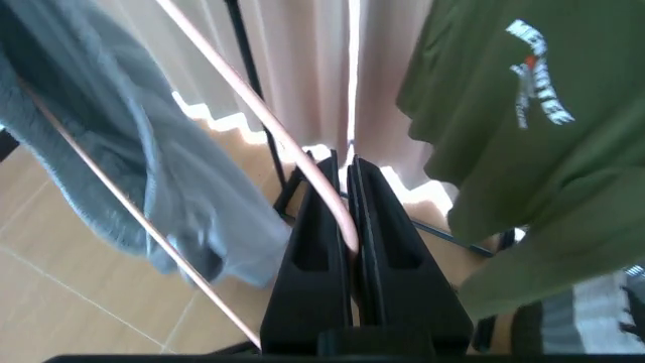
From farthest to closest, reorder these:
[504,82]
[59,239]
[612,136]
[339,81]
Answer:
1. [59,239]
2. [339,81]
3. [504,82]
4. [612,136]

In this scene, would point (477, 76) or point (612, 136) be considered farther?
point (477, 76)

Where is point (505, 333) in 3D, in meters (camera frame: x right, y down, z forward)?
(0.506, 0.417, 0.895)

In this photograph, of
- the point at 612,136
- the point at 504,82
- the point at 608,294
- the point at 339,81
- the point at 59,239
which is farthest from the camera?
the point at 59,239

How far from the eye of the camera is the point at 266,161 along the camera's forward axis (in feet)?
3.999

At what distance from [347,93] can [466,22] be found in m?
0.509

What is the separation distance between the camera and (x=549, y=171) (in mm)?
305

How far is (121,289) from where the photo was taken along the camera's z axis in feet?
3.485

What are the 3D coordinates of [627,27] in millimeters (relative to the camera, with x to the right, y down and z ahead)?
(197, -100, 209)

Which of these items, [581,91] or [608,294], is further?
[608,294]

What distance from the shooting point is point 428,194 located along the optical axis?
1.096m

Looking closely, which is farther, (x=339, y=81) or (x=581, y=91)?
(x=339, y=81)

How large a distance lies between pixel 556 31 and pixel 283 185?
0.962 m

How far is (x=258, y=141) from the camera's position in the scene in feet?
4.099

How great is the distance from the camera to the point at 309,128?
3.533 ft

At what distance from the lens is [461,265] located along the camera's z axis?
3.231 feet

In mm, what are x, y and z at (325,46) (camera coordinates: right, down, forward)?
(7, -307, 739)

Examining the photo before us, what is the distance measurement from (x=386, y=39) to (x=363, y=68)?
0.312 ft

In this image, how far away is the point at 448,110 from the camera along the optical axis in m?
0.466

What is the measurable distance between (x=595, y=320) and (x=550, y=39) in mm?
520

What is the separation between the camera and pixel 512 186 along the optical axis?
364mm

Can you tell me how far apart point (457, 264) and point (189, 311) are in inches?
32.89
